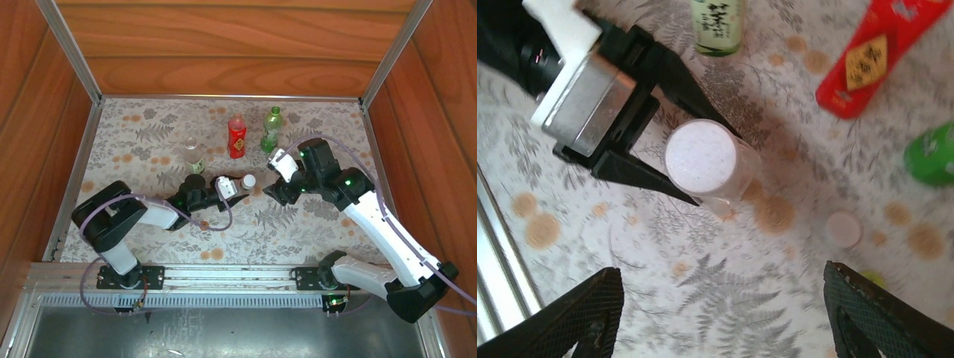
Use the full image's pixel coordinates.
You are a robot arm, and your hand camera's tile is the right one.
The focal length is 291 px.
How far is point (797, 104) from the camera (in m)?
0.375
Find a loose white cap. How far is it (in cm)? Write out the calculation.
Position in the image: (844, 228)
Edges: (830, 216), (857, 243)
Apparent size = sqrt((857 - 830)**2 + (243 - 216)**2) = 38 px
Physical size ~ 4.0 cm
Distance from the camera = focal length * physical size / apparent size = 291 * 4.0 / 38 = 30.6 cm
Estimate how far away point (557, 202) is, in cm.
33.8
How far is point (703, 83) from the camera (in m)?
0.384
